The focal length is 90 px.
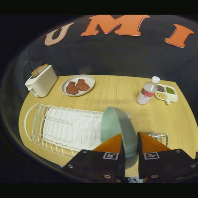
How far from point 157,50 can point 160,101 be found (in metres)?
0.34

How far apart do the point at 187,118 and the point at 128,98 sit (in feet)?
1.15

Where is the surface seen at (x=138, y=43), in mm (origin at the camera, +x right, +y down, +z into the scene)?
(174, -343, 362)

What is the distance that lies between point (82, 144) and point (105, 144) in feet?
0.85

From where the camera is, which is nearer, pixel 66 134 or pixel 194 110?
pixel 66 134

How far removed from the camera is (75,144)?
12.39 inches

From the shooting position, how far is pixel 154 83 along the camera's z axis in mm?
267

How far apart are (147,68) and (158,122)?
0.39 metres

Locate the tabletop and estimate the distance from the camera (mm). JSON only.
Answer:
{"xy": [121, 90], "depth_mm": 458}

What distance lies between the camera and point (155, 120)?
332mm

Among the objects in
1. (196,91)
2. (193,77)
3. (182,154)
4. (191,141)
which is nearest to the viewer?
(182,154)

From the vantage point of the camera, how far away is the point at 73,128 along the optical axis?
357mm

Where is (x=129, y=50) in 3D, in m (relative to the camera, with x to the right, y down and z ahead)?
(0.140, -0.315, 0.411)

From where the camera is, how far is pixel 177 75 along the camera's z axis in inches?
16.81

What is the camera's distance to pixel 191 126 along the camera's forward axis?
25.6 cm

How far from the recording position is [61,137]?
33.8 cm

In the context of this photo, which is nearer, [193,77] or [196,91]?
[193,77]

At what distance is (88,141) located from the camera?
12.43 inches
